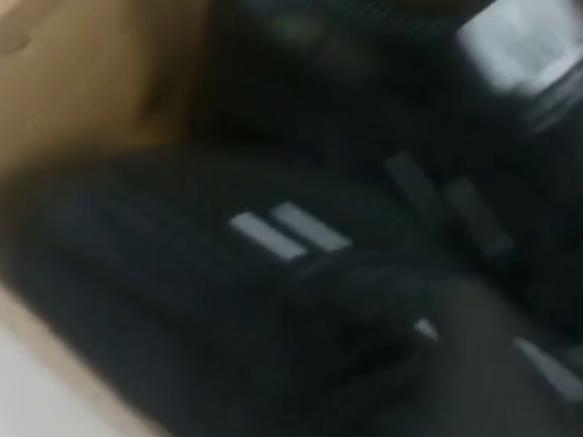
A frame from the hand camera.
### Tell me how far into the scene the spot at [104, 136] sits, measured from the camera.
About 38.4 cm.

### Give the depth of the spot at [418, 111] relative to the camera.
Depth: 33.4 cm.

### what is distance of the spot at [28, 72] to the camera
Close to 33.2 cm.

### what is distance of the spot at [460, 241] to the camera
Its depth is about 33.1 cm.

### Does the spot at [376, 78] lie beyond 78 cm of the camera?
No

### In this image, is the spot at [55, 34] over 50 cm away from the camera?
No

